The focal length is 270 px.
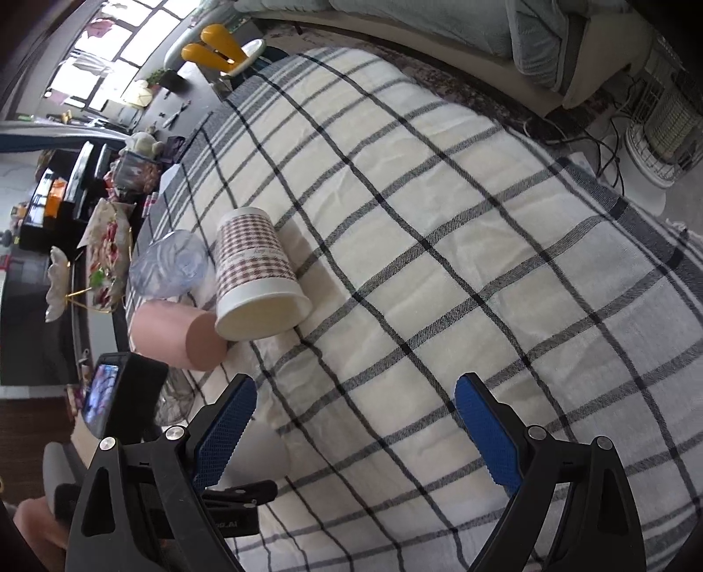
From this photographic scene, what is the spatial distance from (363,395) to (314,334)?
61 millimetres

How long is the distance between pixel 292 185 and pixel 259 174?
5.3 centimetres

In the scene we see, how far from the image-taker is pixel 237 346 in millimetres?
248

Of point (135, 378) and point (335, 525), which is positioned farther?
point (335, 525)

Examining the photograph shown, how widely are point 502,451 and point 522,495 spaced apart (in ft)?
0.078

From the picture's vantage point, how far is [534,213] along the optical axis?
5.60 inches

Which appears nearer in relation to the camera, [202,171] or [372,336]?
[372,336]

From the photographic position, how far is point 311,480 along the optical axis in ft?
0.674

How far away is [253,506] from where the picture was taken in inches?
4.58

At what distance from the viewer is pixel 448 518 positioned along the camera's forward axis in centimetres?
15.5

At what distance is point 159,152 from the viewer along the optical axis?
0.551 metres

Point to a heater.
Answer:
(664, 132)

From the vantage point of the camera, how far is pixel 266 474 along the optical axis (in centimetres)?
20.2

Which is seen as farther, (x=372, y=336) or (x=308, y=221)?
(x=308, y=221)

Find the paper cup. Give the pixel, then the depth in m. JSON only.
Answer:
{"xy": [255, 273], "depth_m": 0.168}

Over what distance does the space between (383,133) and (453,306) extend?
15.2 centimetres

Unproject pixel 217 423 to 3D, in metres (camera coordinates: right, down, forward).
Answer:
(-0.046, 0.040, 0.076)

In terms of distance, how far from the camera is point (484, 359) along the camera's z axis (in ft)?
0.522

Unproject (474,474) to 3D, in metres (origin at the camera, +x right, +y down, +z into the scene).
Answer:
(0.086, 0.122, 0.153)
